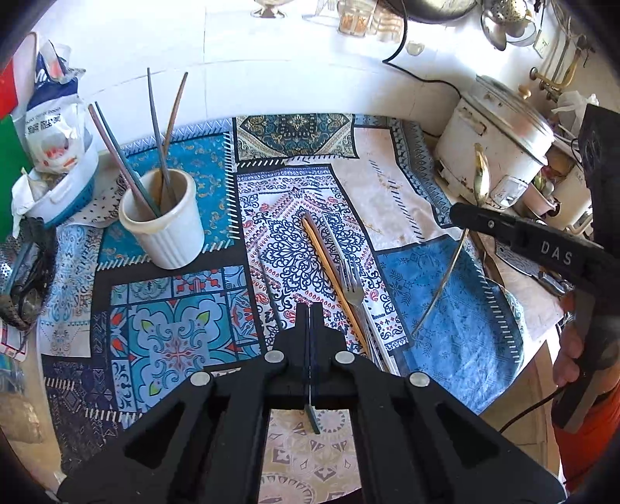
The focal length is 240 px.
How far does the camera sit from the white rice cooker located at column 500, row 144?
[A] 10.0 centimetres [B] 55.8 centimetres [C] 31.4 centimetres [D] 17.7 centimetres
C

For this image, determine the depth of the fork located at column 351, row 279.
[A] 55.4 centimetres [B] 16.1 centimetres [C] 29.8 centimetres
C

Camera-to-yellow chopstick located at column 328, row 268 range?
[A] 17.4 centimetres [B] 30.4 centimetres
B

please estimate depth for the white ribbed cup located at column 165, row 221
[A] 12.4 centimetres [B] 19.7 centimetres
B

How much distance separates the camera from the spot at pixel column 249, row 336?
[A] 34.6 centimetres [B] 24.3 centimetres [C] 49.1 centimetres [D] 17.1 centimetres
B

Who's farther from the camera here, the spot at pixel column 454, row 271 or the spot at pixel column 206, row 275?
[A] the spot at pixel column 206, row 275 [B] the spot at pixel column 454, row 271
B

